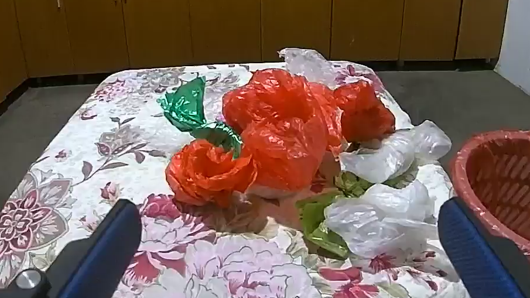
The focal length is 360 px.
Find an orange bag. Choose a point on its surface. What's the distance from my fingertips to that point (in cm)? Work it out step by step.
Where the fingertips would meet: at (290, 197), depth ≈ 13.1 cm
Orange bag: at (366, 119), depth ≈ 41.6 cm
Ahead = object depth - fingertip depth = 41.6 - 13.1 = 28.5 cm
Right of the fingertips ≈ 8.8 cm
Down from the fingertips ≈ -1.7 cm
Total distance = sqrt(ahead^2 + right^2 + down^2) = sqrt(28.5^2 + 8.8^2 + (-1.7)^2) = 29.9 cm
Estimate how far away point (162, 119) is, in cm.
53.9
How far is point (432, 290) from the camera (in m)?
0.263
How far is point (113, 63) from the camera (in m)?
1.859
